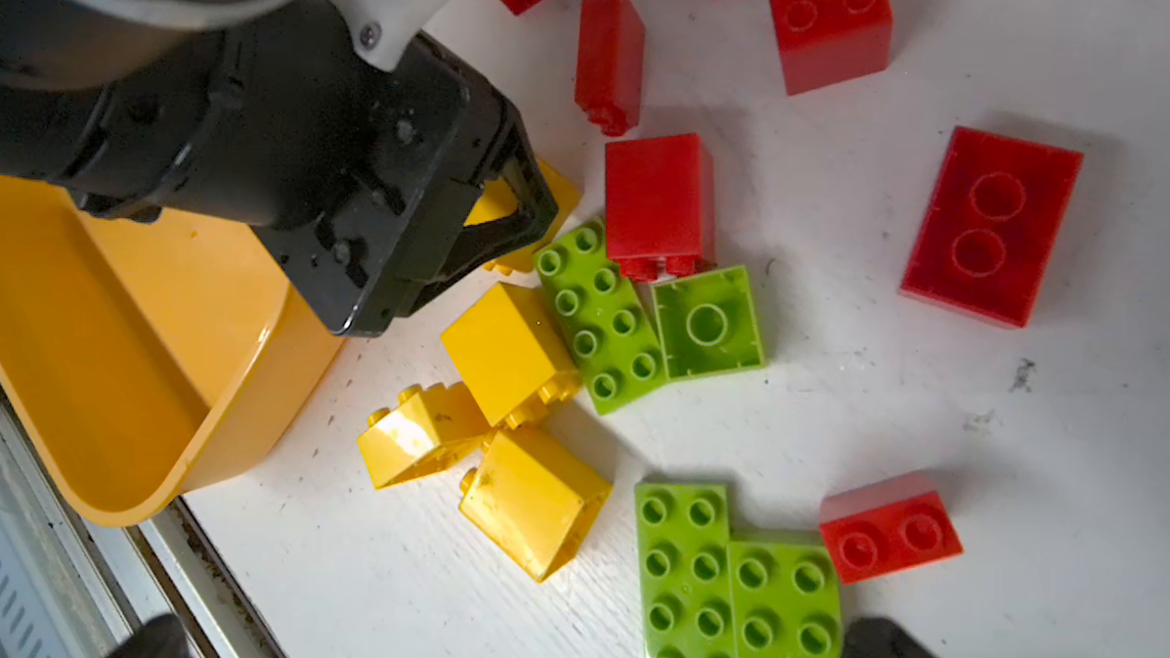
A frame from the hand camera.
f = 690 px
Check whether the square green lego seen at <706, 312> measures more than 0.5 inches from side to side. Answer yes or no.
yes
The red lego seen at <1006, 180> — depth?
Roughly 7.9 inches from the viewpoint.
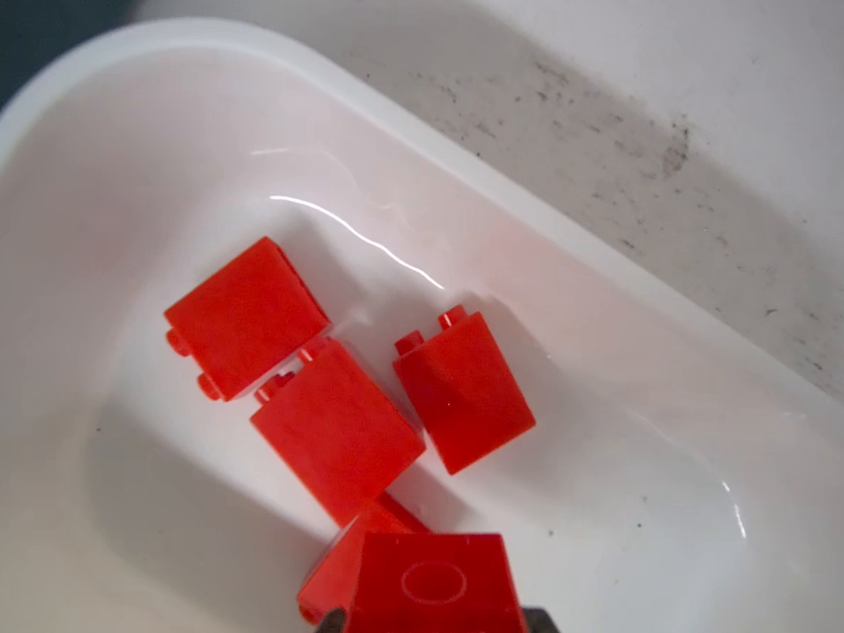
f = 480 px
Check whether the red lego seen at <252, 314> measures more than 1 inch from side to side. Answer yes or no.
yes
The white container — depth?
Roughly 6.2 inches from the viewpoint.
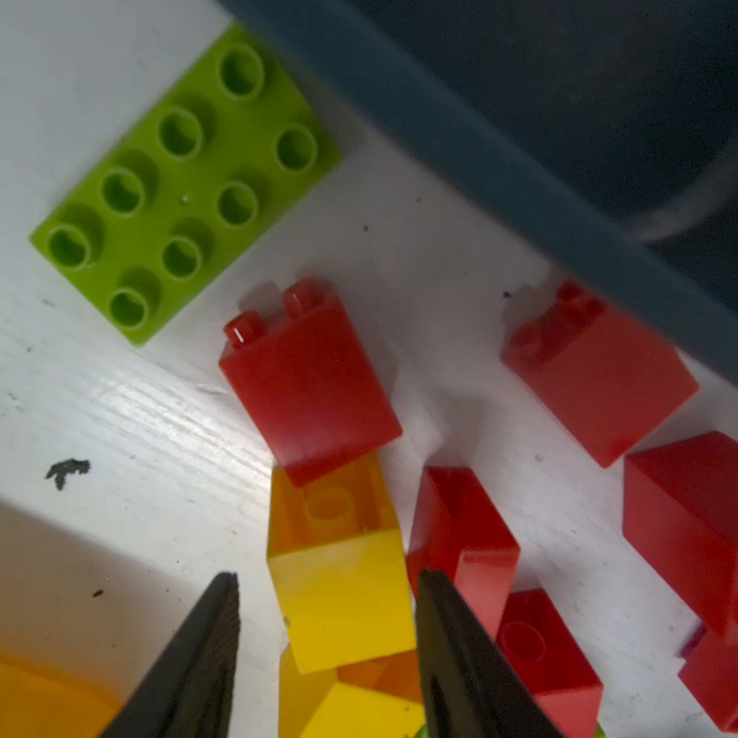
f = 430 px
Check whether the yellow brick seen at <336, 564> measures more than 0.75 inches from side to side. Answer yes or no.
yes
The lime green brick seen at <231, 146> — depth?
Roughly 3.5 inches from the viewpoint.
